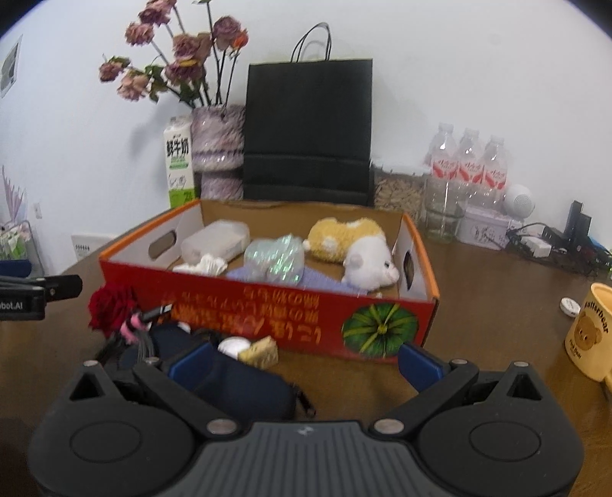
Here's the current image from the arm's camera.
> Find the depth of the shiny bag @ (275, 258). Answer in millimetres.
296 millimetres
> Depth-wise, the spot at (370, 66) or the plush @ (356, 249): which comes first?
the plush @ (356, 249)
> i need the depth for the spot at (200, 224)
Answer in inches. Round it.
18 inches
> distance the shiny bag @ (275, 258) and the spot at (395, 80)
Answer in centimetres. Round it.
51 centimetres
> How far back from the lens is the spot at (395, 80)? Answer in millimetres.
491 millimetres
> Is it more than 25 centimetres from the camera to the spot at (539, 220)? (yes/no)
yes
